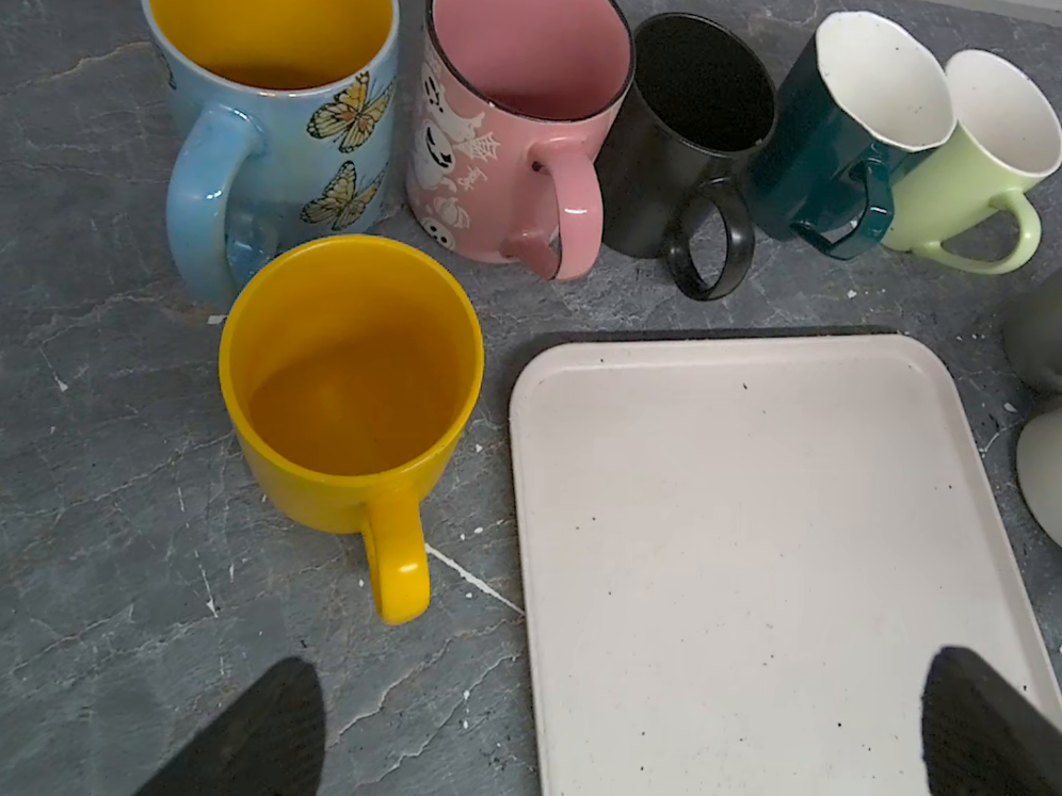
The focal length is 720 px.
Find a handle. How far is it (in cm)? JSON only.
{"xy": [226, 137], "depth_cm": 24.2}
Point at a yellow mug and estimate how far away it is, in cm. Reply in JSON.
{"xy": [354, 346], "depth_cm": 30.3}
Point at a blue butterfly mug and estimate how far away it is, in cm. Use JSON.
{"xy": [269, 0], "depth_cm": 29.5}
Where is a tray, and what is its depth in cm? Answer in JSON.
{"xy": [759, 524], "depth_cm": 36.1}
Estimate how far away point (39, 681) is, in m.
0.248
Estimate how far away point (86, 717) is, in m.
0.249
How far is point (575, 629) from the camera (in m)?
0.311
